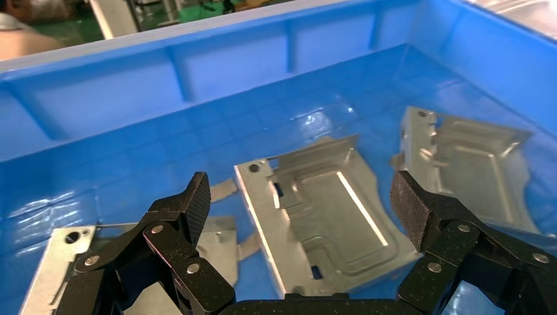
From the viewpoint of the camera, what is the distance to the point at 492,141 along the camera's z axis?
0.284 metres
